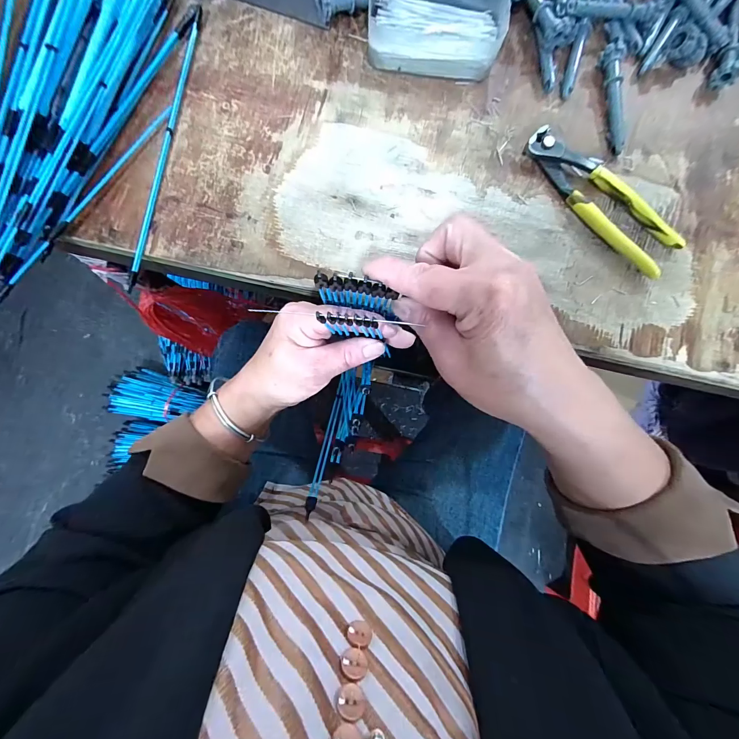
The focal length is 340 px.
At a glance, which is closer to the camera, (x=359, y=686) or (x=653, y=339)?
(x=359, y=686)

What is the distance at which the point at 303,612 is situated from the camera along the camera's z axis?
170 mm

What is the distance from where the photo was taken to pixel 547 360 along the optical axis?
158 millimetres

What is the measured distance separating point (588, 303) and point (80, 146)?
450mm

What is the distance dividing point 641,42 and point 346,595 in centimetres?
53.6

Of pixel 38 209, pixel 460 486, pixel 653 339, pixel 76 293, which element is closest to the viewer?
pixel 38 209

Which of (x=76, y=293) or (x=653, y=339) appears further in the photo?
(x=76, y=293)

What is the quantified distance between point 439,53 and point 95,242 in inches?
13.55

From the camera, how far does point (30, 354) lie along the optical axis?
1.05 m

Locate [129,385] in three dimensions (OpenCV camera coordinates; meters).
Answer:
(-0.671, 0.044, 0.957)

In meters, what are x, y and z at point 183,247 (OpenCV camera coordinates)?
(-0.160, -0.105, 0.294)

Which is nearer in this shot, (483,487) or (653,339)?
(653,339)

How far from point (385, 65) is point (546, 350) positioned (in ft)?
1.05

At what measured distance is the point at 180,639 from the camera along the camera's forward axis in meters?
0.15

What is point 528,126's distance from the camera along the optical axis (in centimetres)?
32.3

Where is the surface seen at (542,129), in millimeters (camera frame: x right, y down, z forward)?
(156, -216, 308)

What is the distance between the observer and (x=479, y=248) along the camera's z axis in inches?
6.65

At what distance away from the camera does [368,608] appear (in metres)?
0.18

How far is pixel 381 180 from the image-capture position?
31.0 centimetres

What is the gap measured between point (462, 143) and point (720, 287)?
27.5cm

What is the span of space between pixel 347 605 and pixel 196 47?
462 millimetres

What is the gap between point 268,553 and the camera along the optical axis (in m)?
0.20

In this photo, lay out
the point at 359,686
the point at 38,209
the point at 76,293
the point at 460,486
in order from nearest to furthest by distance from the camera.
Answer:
the point at 359,686
the point at 38,209
the point at 460,486
the point at 76,293
